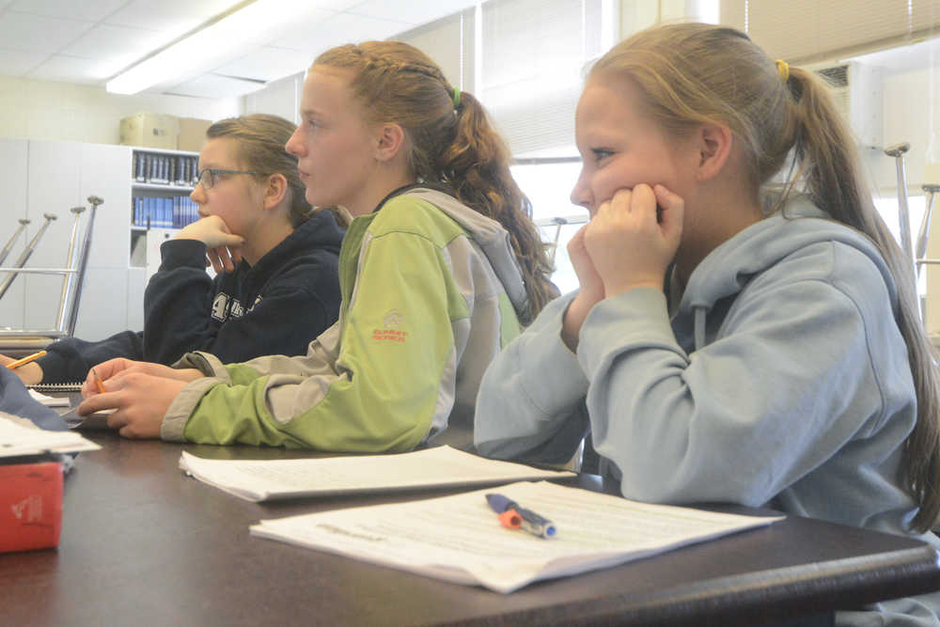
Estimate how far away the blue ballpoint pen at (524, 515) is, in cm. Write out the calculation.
Edges: (485, 497), (555, 535)
Physical size parallel to the image plane ≈ 4.6 cm
Size in the image = √((555 - 485)² + (535 - 497)²) = 80 px
Focal length ≈ 940 px
Depth = focal length · physical size / size in the image = 940 · 4.6 / 80 = 54.0 cm
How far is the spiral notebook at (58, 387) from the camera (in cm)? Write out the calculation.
Edges: (29, 387), (81, 387)
Physical size parallel to the image plane ≈ 8.8 cm
Size in the image = 81 - 29 = 52 px
Depth = focal length · physical size / size in the image = 940 · 8.8 / 52 = 159.1 cm
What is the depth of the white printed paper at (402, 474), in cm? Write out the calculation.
Edges: (196, 479), (571, 471)
Physical size parallel to the image plane ≈ 31.6 cm
Size in the image = √((571 - 196)² + (479 - 471)²) = 375 px
Depth = focal length · physical size / size in the image = 940 · 31.6 / 375 = 79.2 cm
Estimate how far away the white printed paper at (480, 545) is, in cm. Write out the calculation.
Edges: (252, 532), (776, 518)
Physical size parallel to the image plane ≈ 30.6 cm
Size in the image = √((776 - 252)² + (532 - 518)²) = 524 px
Depth = focal length · physical size / size in the image = 940 · 30.6 / 524 = 54.9 cm
